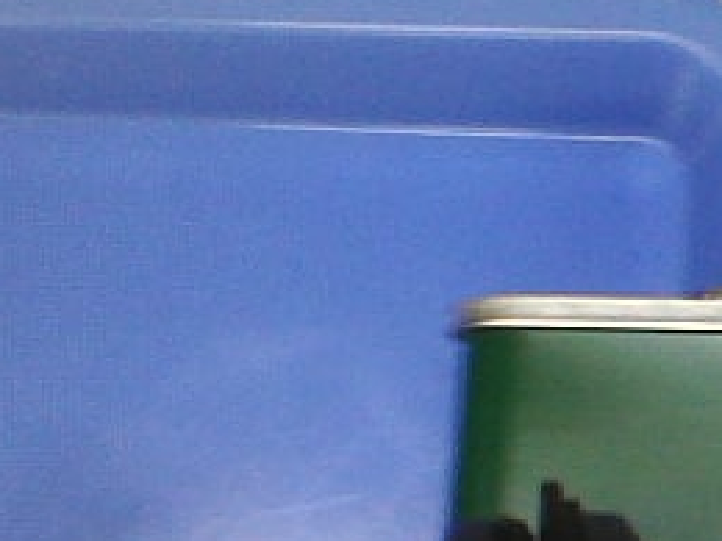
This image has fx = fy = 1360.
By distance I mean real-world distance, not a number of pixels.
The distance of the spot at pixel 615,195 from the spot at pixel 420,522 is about 0.084 m.
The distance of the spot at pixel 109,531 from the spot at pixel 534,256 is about 0.110 m.
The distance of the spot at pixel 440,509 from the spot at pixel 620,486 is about 0.075 m.
